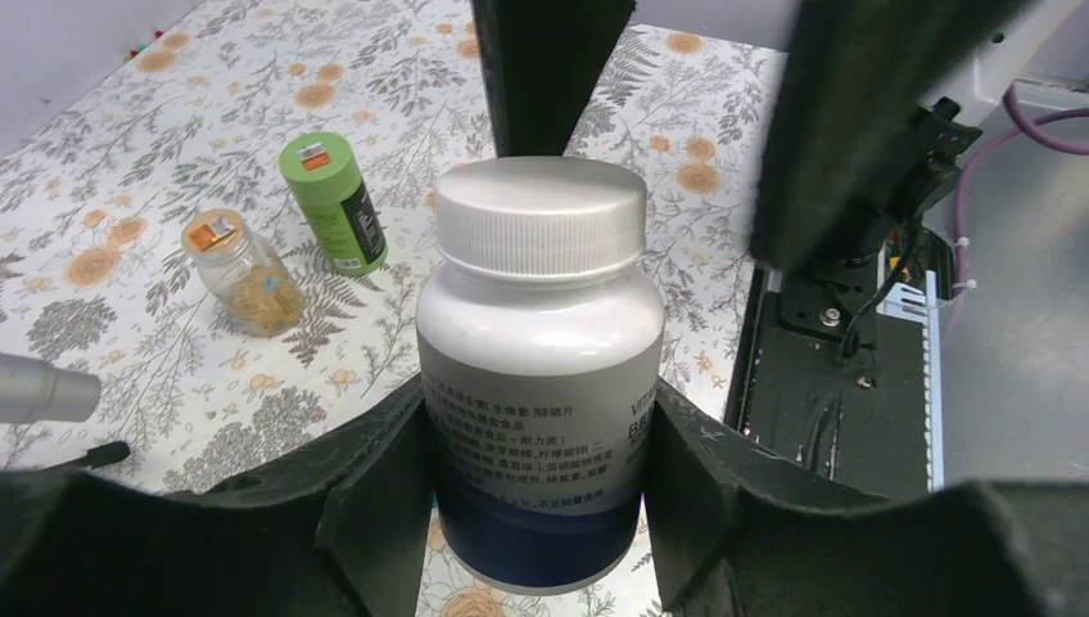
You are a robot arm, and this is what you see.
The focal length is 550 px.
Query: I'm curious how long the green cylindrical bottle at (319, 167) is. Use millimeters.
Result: About 113 mm
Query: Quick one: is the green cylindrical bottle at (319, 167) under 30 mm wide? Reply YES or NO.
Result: NO
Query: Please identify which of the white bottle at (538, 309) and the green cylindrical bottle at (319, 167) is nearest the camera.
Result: The white bottle
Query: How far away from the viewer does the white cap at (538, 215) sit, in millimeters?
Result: About 86 mm
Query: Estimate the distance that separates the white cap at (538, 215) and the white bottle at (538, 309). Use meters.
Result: About 0.016 m
